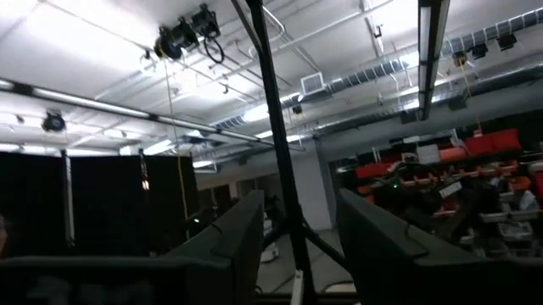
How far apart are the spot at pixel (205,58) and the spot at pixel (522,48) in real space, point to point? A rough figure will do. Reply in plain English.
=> They're about 14 feet apart.
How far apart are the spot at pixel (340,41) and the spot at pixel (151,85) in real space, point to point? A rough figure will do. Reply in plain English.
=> They're about 8 feet apart.
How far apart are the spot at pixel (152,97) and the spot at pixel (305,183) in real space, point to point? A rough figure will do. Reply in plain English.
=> They're about 10 feet apart.
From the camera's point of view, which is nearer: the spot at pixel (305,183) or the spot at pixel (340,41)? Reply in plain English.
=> The spot at pixel (340,41) sits closer.
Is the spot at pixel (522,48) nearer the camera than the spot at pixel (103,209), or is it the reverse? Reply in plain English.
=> The spot at pixel (103,209), I think.
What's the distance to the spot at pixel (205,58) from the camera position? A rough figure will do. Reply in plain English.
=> Depth: 11 feet.
